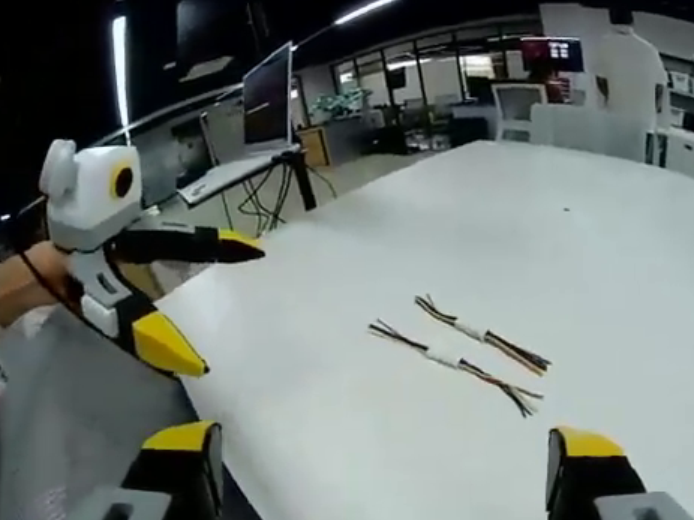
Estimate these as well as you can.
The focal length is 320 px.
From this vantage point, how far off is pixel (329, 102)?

533.9 centimeters

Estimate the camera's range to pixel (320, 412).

24.3 centimeters

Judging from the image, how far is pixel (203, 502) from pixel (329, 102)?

606.8 centimeters

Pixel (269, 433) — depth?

23.3 centimeters

